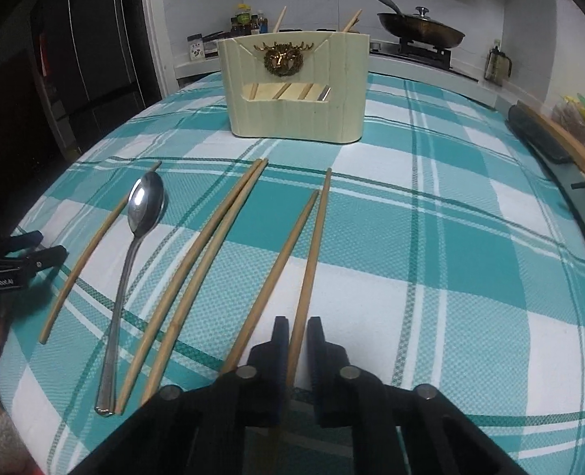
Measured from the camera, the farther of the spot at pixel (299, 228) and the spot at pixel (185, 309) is the spot at pixel (299, 228).
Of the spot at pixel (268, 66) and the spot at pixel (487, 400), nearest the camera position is the spot at pixel (487, 400).
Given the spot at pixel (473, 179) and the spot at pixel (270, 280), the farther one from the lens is the spot at pixel (473, 179).
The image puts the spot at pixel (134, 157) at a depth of 29 centimetres.
